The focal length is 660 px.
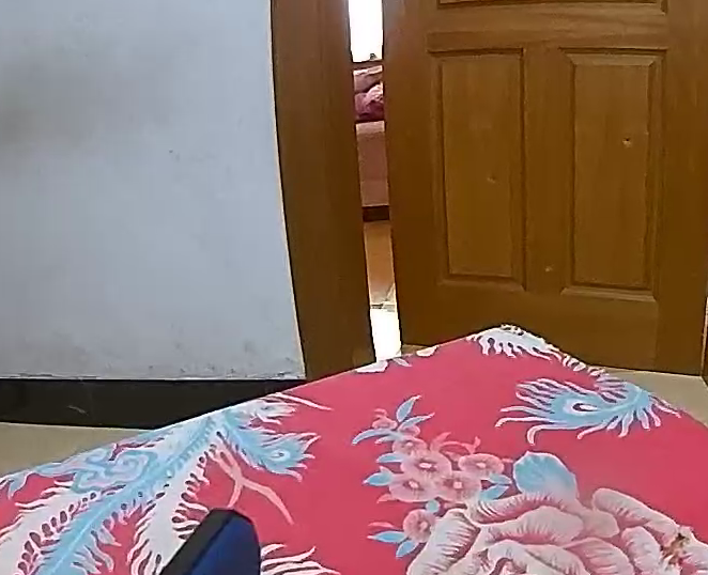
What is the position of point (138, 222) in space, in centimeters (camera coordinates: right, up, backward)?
(-46.7, 13.8, -135.0)

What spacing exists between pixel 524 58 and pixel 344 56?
416 mm

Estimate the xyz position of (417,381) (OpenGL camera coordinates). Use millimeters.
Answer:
(38, -56, -390)

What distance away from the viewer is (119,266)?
1395 mm

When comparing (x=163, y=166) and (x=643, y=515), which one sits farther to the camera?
(x=163, y=166)

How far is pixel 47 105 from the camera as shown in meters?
1.302

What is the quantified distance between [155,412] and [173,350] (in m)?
0.179

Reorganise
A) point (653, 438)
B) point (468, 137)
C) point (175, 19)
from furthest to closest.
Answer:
1. point (468, 137)
2. point (175, 19)
3. point (653, 438)

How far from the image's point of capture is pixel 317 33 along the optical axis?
3.747 feet

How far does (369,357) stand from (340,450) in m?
1.215

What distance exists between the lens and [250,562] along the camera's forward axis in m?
0.111

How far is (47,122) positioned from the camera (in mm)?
1314

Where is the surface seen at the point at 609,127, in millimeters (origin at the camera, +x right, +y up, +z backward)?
(550, 364, -1350)

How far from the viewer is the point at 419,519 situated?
10.45 inches

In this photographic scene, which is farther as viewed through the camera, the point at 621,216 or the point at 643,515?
the point at 621,216

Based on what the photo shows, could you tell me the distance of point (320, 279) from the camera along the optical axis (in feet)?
4.260

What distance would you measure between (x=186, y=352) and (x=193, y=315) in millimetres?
90

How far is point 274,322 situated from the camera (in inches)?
53.47

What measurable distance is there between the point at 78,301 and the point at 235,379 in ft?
1.396

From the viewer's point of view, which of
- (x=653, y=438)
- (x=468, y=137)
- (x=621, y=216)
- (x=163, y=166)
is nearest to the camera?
(x=653, y=438)

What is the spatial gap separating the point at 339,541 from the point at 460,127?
138.1 cm

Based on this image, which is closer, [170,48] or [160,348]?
[170,48]

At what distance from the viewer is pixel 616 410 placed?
0.327m
